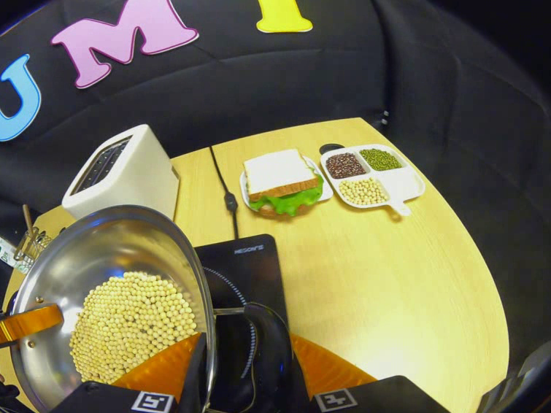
1. Does the sandwich plate located at column 283, row 181 or the pot located at column 116, row 286 sit farther from the camera? Reply in plain English.
Of the sandwich plate located at column 283, row 181 and the pot located at column 116, row 286, the one sitting further away is the sandwich plate.
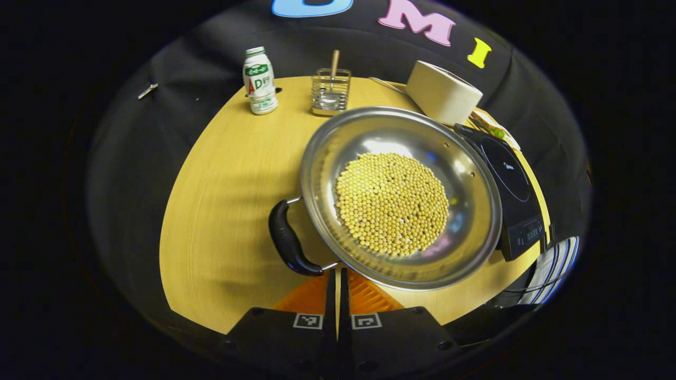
2. Does the white toaster located at column 443, row 89 or the spot at pixel column 322, row 282 sit farther from the camera? Reply in plain English.
Of the white toaster located at column 443, row 89 and the spot at pixel column 322, row 282, the one sitting further away is the white toaster located at column 443, row 89.
